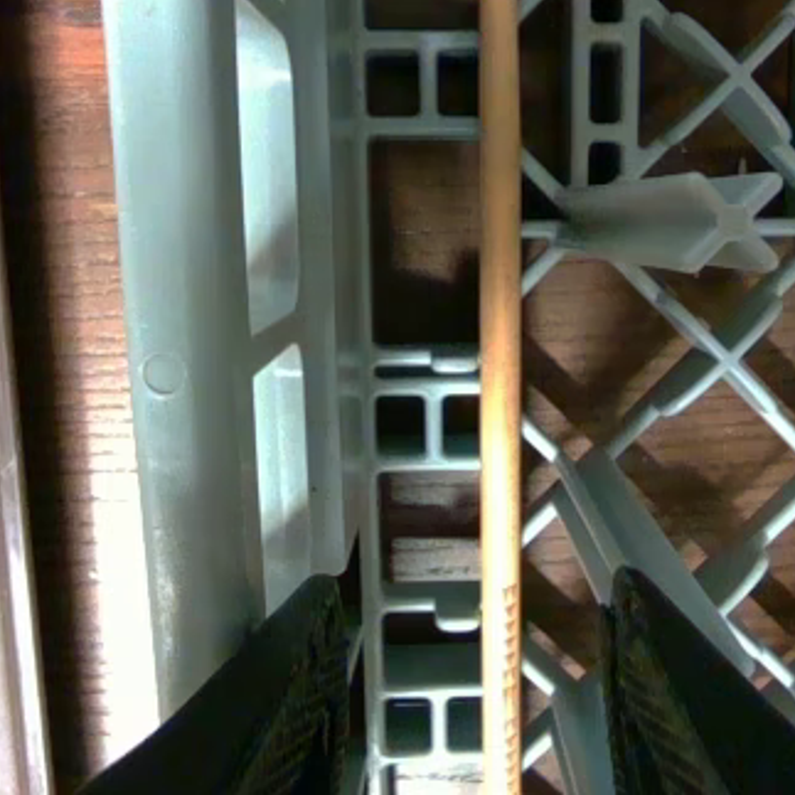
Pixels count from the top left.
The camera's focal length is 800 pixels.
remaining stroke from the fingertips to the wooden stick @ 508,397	2.5 inches
